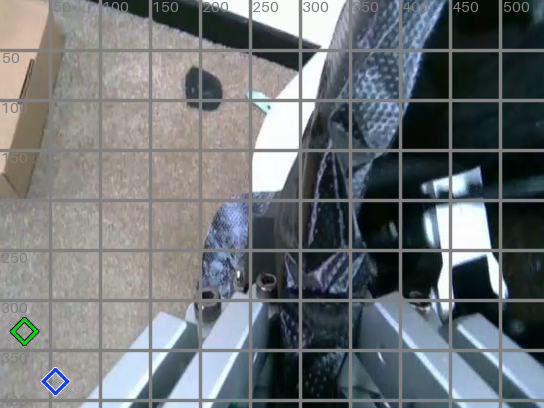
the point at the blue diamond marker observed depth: 31.6 centimeters.
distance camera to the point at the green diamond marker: 32.0 centimeters.
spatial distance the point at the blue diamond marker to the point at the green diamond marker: 5.4 centimeters.
